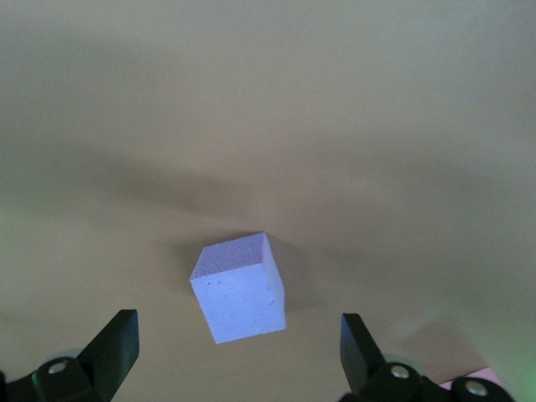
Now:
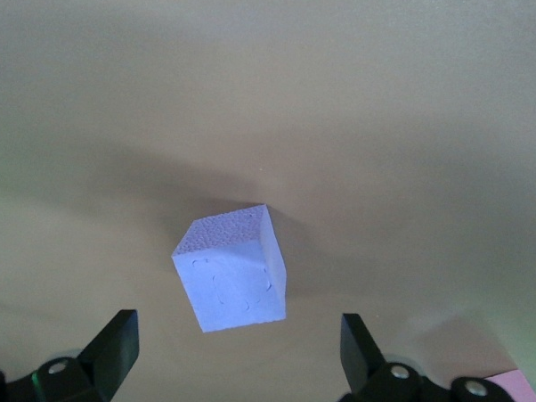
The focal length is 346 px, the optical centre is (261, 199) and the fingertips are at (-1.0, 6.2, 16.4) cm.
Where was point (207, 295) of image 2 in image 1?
[220, 311]
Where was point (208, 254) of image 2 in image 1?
[220, 277]
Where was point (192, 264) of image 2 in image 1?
[207, 286]
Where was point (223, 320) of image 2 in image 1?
[233, 332]
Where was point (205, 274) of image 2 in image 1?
[218, 293]
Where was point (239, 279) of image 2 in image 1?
[246, 297]
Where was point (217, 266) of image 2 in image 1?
[228, 287]
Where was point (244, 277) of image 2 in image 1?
[250, 295]
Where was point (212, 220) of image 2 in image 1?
[220, 247]
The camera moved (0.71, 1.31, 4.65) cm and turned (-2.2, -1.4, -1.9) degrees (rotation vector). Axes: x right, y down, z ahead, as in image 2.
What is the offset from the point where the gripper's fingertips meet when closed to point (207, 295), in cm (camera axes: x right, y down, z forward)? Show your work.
Match in image 1: (220, 311)
Lens distortion: small
With the camera's turn undone = (220, 311) rotated by (2.2, 1.4, 1.9) degrees = (226, 295)
Shift in x = 226 − 207 = 19 px
Pixels from centre = 226 − 261 = -35 px
Depth = (focal length × move right − pixels from centre × move ahead) / shift = (346 × 0.71 − (-35) × 4.65) / 19 = (245.66 − (-162.75)) / 19 = 408.41 / 19 = 21.5 cm
Right of the camera = (x − centre x) × depth / focal length = (207 − 261) × 21.5 / 346 = -3.4 cm
Down from the camera = (y − centre y) × depth / focal length = (295 − 199) × 21.5 / 346 = 6.0 cm
Offset = (right, down, depth) − fingertips = (-3.4, 6.0, 21.5) − (-1.0, 6.2, 16.4) = (-2.4, -0.2, 5.1) cm
Would the fingertips close on that exact spot? no
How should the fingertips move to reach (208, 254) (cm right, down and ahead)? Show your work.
Match in image 1: (220, 277)
Lens distortion: small
With the camera's turn undone = (220, 277) rotated by (2.2, 1.4, 1.9) degrees = (227, 262)
Shift in x = 227 − 208 = 19 px
Pixels from centre = 227 − 261 = -34 px
Depth = (focal length × move right − pixels from centre × move ahead) / shift = (346 × 0.71 − (-34) × 4.65) / 19 = (245.66 − (-158.1)) / 19 = 403.76 / 19 = 21.3 cm
Right of the camera = (x − centre x) × depth / focal length = (208 − 261) × 21.3 / 346 = -3.3 cm
Down from the camera = (y − centre y) × depth / focal length = (254 − 199) × 21.3 / 346 = 3.4 cm
Offset = (right, down, depth) − fingertips = (-3.3, 3.4, 21.3) − (-1.0, 6.2, 16.4) = (-2.3, -2.8, 4.9) cm
Would the fingertips close on that exact spot? no
